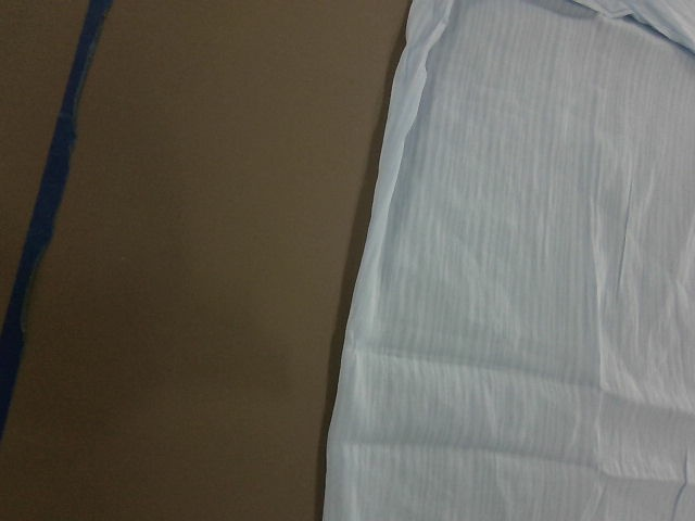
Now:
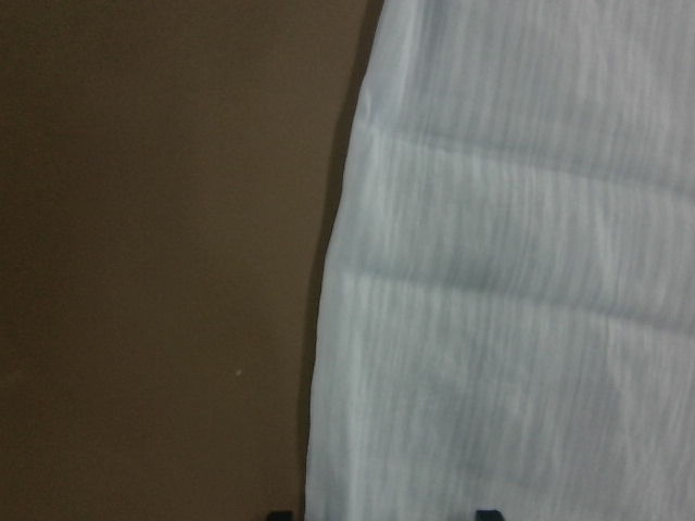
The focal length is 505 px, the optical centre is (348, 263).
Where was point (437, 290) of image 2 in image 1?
[397, 448]
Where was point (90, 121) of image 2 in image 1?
[171, 356]
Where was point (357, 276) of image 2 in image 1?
[351, 445]
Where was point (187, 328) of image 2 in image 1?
[242, 494]
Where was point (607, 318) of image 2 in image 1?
[494, 453]
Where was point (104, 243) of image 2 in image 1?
[183, 441]
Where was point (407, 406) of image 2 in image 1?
out of view
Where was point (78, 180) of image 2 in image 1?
[164, 399]
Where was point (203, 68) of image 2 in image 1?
[247, 316]
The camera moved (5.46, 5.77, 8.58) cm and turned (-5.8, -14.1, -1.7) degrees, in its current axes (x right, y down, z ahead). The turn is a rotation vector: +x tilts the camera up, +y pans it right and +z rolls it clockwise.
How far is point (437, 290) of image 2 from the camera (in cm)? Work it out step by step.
In image 1: (397, 448)
Lens distortion: small
Corrected for the turn = (397, 448) rotated by (5.8, 14.1, 1.7) degrees = (519, 403)
Disparity in y = 403 − 290 = 113 px
Pixels from centre = 403 − 263 = 140 px
Depth = (focal length × move down − pixels from centre × move ahead) / disparity = (505 × 5.77 − 140 × 8.58) / 113 = (2913.85 − 1201.2) / 113 = 1712.65 / 113 = 15.2 cm
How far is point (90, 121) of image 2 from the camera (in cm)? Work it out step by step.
In image 1: (171, 356)
Lens distortion: small
Corrected for the turn = (171, 356) rotated by (5.8, 14.1, 1.7) degrees = (302, 297)
Disparity in x = 302 − 90 = 212 px
Pixels from centre = 302 − 348 = -46 px
Depth = (focal length × move right − pixels from centre × move ahead) / disparity = (505 × 5.46 − (-46) × 8.58) / 212 = (2757.3 − (-394.68)) / 212 = 3151.98 / 212 = 14.9 cm
